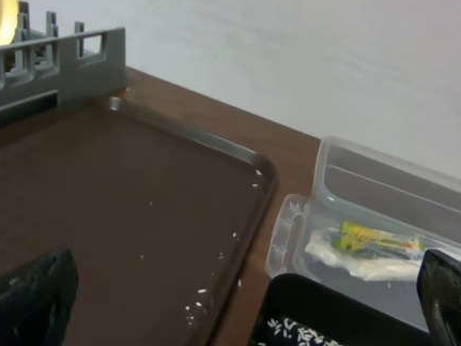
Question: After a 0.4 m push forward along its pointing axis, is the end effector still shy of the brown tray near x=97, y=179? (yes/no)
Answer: no

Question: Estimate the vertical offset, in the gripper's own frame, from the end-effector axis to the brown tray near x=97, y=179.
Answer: down: 0.109 m

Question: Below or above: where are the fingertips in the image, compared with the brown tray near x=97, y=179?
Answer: below

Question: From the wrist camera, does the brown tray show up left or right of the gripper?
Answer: left

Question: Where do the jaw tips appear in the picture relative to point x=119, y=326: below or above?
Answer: above

